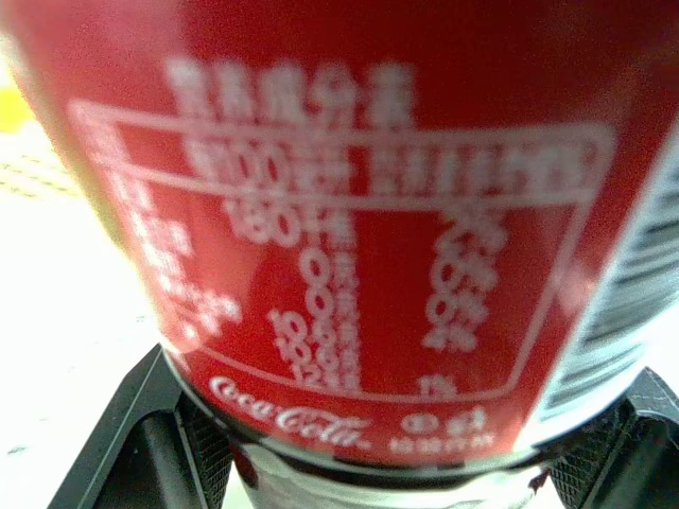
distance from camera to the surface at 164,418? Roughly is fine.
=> 61 mm
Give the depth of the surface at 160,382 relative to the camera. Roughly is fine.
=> 65 mm
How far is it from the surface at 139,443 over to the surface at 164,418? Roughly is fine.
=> 5 mm
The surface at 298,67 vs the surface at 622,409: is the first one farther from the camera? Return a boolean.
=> false
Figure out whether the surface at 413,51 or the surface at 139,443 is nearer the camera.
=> the surface at 413,51
